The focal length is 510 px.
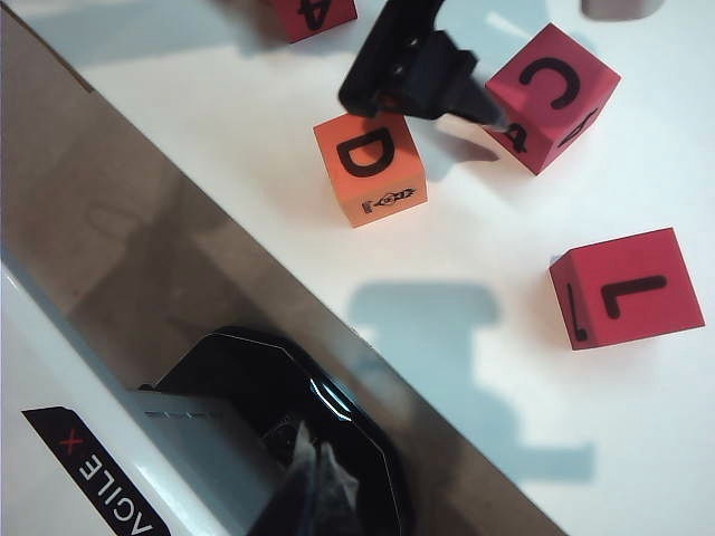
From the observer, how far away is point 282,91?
35.8 centimetres

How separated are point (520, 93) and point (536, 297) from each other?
0.386ft

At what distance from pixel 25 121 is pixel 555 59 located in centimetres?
147.8

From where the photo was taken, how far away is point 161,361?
1.153m

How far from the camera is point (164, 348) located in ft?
3.797

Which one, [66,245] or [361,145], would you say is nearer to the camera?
[361,145]

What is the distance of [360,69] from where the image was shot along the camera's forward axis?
0.663 feet

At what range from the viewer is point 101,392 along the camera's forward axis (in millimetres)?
341

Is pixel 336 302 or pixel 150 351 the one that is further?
pixel 150 351

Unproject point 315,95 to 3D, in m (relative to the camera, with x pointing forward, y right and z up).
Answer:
(0.353, -0.033, 0.119)

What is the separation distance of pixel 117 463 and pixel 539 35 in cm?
36.2

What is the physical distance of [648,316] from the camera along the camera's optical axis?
24.7 cm

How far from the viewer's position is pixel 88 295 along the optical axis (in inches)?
47.66

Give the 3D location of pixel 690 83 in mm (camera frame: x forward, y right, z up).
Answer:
(316, 203, 114)

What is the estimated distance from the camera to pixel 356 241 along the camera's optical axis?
328 millimetres

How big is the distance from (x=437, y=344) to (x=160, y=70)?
0.921 feet

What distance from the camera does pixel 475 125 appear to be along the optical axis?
332 mm

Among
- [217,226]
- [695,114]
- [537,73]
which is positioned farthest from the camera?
[217,226]

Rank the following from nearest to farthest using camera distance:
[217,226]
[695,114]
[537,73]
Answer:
[537,73] < [695,114] < [217,226]

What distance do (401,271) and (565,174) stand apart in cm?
11.8

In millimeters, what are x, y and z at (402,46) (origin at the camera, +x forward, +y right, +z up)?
(202, 15, 87)

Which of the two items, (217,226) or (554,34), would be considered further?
(217,226)

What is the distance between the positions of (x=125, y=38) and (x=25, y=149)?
3.848ft
